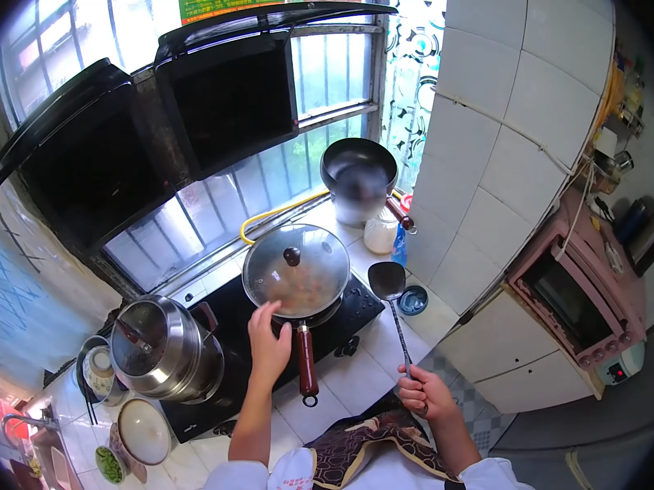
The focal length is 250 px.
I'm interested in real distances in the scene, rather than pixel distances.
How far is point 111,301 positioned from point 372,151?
105.2 cm

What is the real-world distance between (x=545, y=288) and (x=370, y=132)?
2.777ft

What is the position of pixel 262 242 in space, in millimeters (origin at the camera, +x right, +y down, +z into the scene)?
(-163, -5, 622)

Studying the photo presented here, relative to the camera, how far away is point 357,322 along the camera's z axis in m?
0.64

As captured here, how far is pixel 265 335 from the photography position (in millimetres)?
385

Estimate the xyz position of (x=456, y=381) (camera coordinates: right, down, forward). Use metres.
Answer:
(0.703, 0.730, 1.074)

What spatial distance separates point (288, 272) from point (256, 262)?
0.08 metres

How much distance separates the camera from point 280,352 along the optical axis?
0.38 metres

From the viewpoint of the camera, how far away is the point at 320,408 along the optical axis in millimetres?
541

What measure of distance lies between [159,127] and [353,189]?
0.64 m

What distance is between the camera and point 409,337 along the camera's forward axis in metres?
0.67

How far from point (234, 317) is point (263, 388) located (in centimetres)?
45.9

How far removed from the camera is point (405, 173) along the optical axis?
3.150 ft

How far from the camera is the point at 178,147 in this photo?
0.51 metres

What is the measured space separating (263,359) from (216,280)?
52.4 centimetres

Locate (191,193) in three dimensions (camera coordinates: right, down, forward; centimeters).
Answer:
(-353.6, -136.5, 579.9)

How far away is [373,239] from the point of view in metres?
0.81

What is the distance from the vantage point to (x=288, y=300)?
62.0cm
